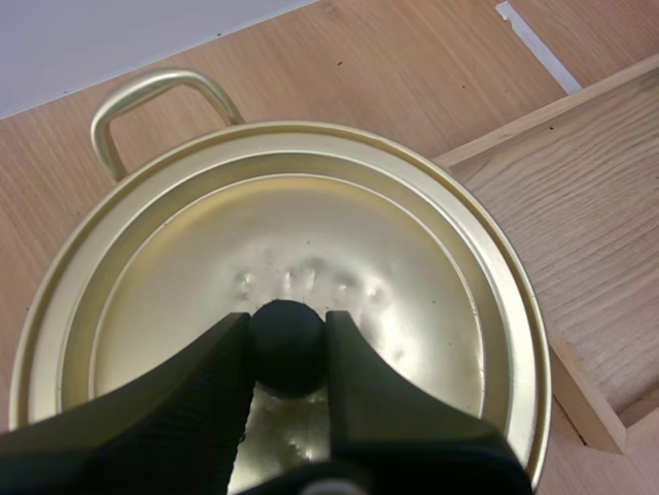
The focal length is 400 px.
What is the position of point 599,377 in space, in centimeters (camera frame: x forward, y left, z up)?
(19.4, -12.9, -6.4)

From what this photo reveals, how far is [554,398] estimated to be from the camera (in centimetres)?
19.8

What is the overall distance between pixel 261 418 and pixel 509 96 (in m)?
0.229

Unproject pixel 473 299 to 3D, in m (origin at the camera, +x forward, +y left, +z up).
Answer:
(0.132, -0.045, -0.018)

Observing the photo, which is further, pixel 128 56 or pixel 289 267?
pixel 128 56

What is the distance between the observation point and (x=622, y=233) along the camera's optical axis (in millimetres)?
217

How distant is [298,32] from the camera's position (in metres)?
0.247

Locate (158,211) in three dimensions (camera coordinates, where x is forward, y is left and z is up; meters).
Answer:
(0.127, 0.057, 0.011)

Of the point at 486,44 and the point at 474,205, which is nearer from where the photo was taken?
the point at 474,205

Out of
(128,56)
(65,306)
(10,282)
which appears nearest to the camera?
(65,306)

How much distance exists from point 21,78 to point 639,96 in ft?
1.189

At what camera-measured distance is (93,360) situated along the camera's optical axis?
0.119 metres

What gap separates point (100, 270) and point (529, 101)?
24.6 centimetres

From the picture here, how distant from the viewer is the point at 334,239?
132mm

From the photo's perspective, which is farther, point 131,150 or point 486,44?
point 486,44

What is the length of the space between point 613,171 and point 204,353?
24.3 centimetres

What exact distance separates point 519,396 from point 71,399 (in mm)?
133

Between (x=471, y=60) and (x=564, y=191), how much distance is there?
0.100 meters

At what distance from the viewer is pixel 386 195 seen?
0.447 feet

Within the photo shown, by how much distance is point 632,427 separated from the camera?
174 millimetres

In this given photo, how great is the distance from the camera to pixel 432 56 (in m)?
0.249

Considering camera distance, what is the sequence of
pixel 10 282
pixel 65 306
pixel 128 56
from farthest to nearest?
pixel 128 56, pixel 10 282, pixel 65 306

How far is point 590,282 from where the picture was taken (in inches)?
8.19
